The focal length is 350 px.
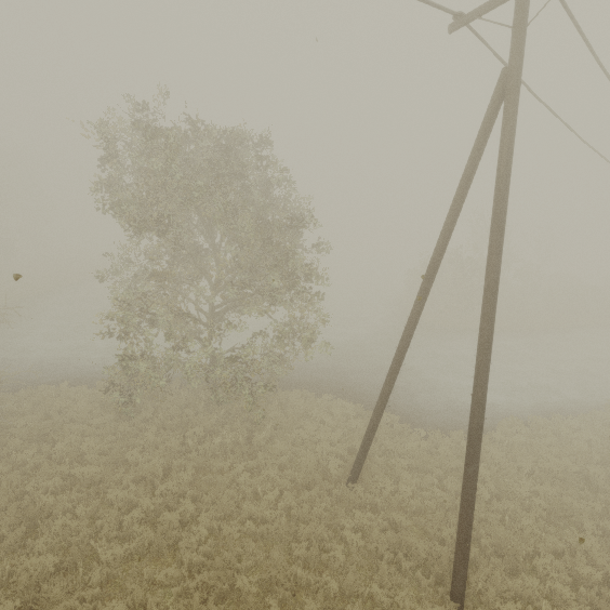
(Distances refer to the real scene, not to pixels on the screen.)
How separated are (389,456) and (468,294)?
2198 centimetres

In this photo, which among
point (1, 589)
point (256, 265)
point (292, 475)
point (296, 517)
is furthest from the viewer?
point (256, 265)

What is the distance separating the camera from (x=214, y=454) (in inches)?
464

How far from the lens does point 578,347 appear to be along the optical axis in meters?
27.2

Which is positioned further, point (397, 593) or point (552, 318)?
point (552, 318)

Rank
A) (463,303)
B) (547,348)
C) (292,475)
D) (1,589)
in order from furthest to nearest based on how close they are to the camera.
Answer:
(463,303) > (547,348) > (292,475) > (1,589)

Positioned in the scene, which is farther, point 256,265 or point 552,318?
point 552,318

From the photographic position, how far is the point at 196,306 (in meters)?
13.6

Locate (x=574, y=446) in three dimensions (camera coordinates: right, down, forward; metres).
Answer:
(10.13, 5.31, 13.30)

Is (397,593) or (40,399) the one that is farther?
(40,399)

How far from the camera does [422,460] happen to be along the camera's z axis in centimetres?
1182

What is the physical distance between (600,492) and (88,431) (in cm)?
1738

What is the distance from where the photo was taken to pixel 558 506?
33.3ft

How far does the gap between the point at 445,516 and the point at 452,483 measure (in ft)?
3.55

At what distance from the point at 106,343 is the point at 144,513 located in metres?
15.9

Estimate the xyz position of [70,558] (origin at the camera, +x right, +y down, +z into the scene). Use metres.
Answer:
(-5.30, 5.74, 7.70)

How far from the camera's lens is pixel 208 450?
1150 centimetres

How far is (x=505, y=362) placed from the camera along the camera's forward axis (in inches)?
906

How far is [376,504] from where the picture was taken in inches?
403

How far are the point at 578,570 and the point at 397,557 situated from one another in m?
4.19

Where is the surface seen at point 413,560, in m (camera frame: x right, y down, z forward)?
(2.63, 6.22, 8.50)

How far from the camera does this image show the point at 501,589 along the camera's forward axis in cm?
785
